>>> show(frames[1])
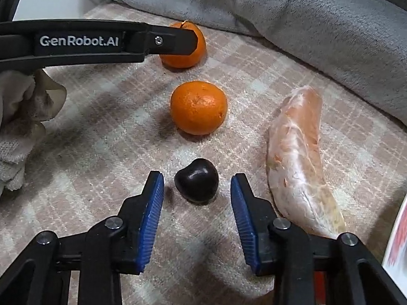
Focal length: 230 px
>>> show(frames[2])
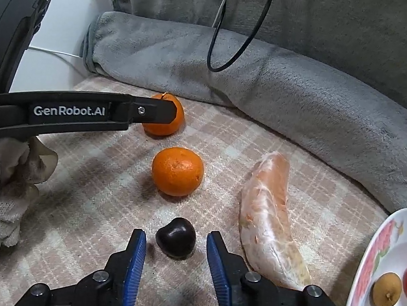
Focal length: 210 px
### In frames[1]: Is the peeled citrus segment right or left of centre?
right

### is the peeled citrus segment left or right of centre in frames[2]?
right

